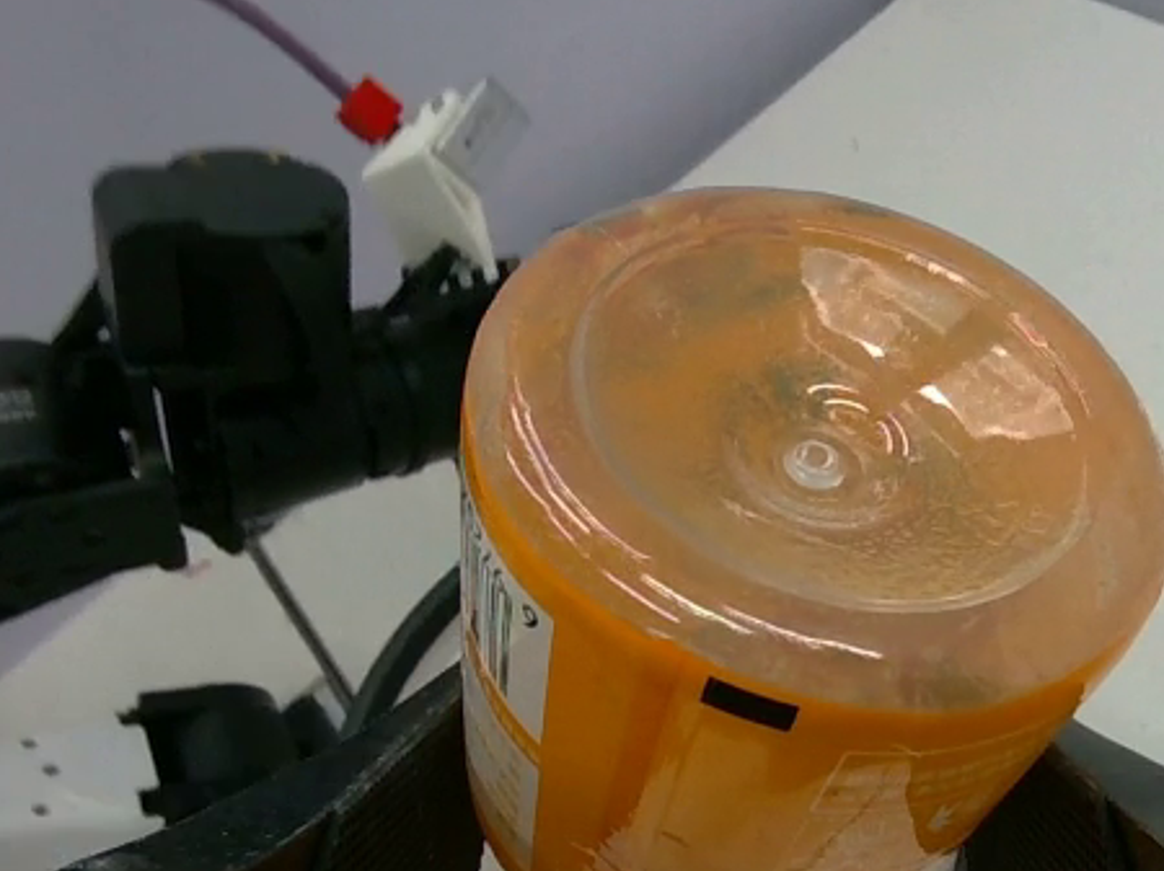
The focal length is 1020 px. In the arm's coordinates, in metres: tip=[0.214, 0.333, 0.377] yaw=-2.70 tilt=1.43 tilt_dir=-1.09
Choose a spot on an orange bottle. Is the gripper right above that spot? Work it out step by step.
Orange bottle: pixel (821, 502)
Where the gripper would land: (725, 655)
Error right in the image ≈ 0.028 m
Error up in the image ≈ -0.016 m (measured in the arm's xy plane; from this camera angle, the point appears above the landing spot)
Image right, in the arm's axes = (cos(yaw), sin(yaw)) = (cos(-2.70), sin(-2.70)) = (-0.904, -0.427)
Image up, in the arm's axes = (-sin(yaw), cos(yaw)) = (0.427, -0.904)
Move = error right × image right + error up × image up = 0.028 × (-0.904, -0.427) + (-0.016) × (0.427, -0.904) = (-0.032, 0.003) m
Target = tip + move = (0.214, 0.333) + (-0.032, 0.003) = (0.182, 0.336) m
Length of the move = √((-0.032)² + 0.003²) = 0.032 m
Lined up (within 0.02 m)? 0.032 ≥ 0.02, so no
